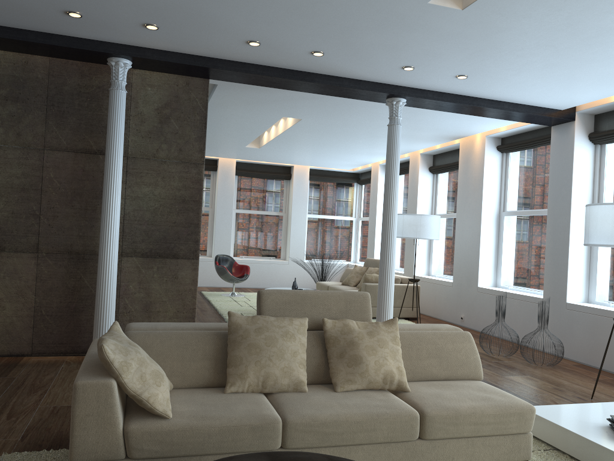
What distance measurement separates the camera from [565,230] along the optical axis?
6550mm

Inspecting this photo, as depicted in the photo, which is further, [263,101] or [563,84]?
[263,101]

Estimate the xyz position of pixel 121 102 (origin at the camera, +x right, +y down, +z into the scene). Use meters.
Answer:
(-1.78, -1.23, 5.09)

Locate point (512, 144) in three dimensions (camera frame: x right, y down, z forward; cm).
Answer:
(306, -128, 789)

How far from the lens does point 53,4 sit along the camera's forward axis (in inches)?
163

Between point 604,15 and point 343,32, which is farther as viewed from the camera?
point 343,32

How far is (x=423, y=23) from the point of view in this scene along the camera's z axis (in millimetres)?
4105

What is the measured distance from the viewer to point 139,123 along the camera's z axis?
541cm

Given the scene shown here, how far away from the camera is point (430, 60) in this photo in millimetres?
4933

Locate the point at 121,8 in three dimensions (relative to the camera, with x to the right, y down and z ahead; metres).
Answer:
(-1.45, -1.73, 4.15)

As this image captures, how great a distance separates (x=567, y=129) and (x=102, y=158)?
5.46 metres

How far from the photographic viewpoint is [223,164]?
12.4m

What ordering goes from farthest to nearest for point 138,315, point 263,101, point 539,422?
1. point 263,101
2. point 138,315
3. point 539,422

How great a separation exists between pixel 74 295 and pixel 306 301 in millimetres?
2886

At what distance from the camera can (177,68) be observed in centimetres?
526

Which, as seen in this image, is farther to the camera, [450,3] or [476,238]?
[476,238]

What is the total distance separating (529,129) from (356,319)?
5343 millimetres

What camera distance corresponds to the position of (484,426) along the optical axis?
3045mm

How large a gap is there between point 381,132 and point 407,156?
94.0 inches

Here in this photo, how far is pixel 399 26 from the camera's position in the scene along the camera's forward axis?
4190 mm

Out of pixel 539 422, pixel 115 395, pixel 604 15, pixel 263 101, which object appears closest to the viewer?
pixel 115 395

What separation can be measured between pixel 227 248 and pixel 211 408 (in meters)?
9.82

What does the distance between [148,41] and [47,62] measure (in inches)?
44.3
